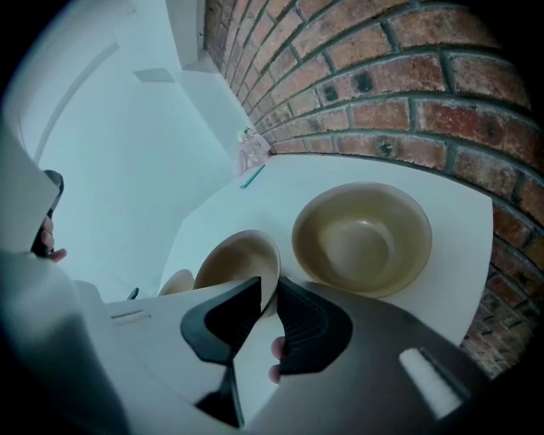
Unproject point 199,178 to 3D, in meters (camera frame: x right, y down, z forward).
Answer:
(-0.447, -0.225, 0.719)

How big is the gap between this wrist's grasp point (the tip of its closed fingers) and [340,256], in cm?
8.4

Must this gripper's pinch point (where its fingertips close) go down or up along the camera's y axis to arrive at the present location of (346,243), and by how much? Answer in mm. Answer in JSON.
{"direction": "up", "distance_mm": 21}

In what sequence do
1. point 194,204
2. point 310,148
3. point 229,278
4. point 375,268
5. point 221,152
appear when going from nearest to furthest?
1. point 375,268
2. point 229,278
3. point 310,148
4. point 221,152
5. point 194,204

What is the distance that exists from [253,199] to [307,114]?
272mm

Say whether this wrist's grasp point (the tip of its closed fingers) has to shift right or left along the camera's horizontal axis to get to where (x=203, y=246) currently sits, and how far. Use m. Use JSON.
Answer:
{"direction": "left", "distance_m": 0.165}

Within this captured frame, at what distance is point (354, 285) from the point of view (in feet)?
0.347

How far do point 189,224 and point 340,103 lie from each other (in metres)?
0.635

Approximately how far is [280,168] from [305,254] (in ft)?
1.178

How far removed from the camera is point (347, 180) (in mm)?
213

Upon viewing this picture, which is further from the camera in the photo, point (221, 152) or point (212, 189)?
point (212, 189)

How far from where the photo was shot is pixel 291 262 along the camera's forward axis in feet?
0.509

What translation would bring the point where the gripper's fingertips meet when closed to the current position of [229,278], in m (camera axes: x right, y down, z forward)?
(-0.046, 0.028, 0.045)

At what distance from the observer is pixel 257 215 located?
280 mm

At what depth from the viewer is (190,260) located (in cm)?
28.0

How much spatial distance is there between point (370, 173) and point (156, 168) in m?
0.984

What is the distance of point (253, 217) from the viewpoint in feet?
0.925

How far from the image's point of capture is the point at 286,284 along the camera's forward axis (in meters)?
0.088

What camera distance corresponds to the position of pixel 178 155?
0.619 metres

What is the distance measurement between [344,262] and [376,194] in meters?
0.079

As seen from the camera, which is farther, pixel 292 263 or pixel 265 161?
pixel 265 161

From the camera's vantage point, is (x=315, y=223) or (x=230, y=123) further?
(x=230, y=123)

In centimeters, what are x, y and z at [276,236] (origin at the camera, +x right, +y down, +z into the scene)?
(0.8, 3.5, 20.5)

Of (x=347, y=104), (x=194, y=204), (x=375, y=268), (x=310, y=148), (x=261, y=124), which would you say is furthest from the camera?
(x=194, y=204)

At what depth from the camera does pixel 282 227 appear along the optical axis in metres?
0.214

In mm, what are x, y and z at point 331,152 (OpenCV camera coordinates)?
(160, -168, 306)

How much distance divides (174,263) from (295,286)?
0.390 metres
